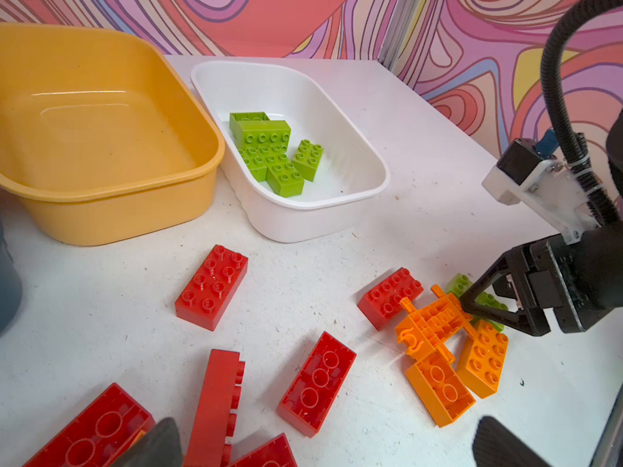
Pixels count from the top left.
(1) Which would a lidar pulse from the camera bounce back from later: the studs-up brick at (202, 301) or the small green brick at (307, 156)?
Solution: The small green brick.
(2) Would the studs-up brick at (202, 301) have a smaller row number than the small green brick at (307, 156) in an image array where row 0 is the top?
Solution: No.
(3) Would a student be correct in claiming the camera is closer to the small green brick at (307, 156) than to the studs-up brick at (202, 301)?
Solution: No.
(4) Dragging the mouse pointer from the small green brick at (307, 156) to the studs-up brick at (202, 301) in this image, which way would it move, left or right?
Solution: Left.
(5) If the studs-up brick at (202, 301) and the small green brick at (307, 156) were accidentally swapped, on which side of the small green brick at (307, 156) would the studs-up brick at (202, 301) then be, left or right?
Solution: Right.
